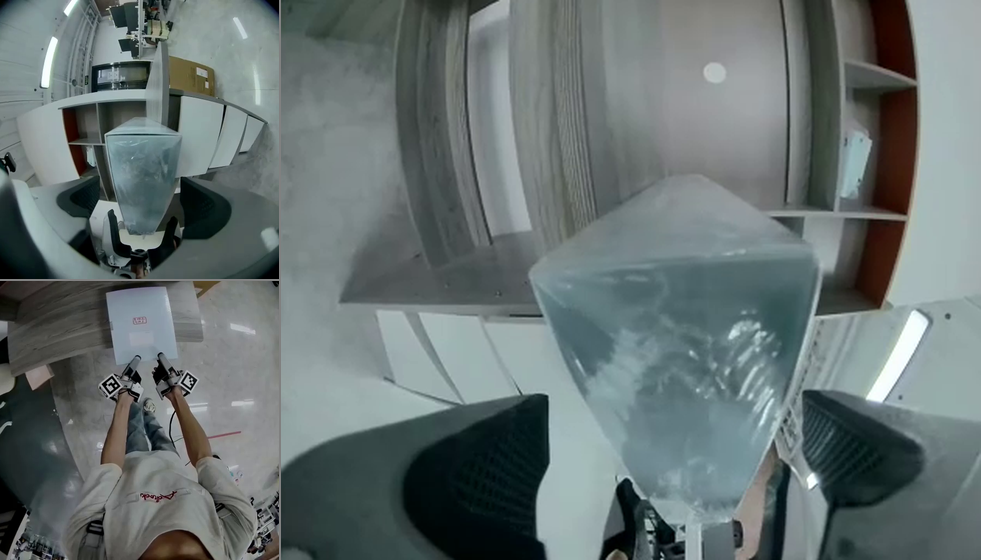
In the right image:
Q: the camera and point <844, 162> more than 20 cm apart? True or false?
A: true
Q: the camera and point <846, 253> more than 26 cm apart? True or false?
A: true
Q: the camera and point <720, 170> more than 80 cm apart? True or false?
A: false
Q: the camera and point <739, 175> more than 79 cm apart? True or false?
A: false
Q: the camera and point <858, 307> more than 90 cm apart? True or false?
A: false
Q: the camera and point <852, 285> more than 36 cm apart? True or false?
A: true
